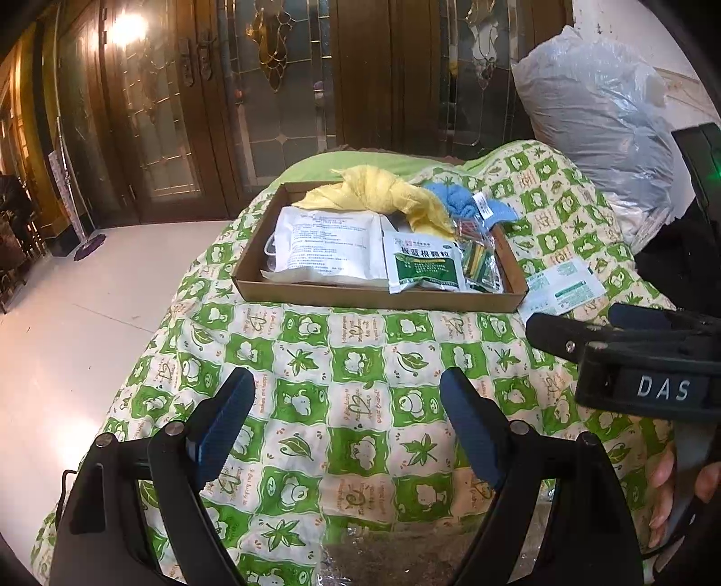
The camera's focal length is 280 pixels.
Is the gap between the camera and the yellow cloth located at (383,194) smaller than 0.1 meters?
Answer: No
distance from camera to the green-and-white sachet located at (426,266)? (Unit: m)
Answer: It's roughly 0.262 meters from the lens.
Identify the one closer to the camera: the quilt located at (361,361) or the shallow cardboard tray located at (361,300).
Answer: The quilt is nearer the lens.
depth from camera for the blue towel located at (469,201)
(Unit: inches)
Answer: 12.7 inches from the camera.
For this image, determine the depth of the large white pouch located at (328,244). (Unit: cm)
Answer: Close to 26.6 centimeters.
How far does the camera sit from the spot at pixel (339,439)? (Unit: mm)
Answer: Maybe 184 millimeters.
